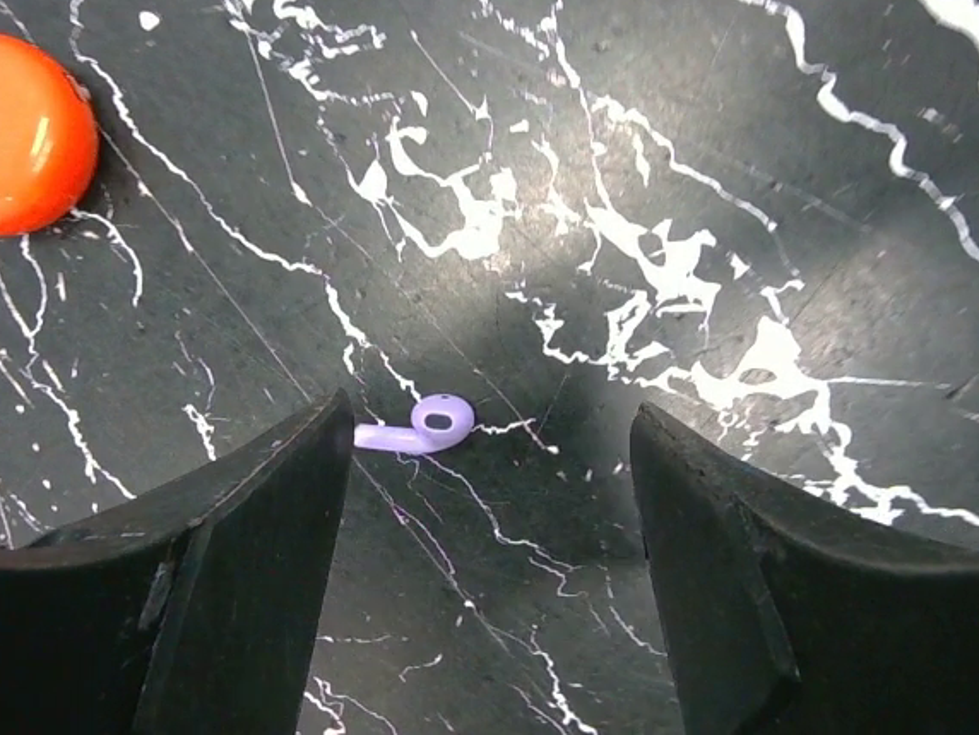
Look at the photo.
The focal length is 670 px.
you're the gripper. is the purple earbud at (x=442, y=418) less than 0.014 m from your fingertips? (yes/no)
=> no
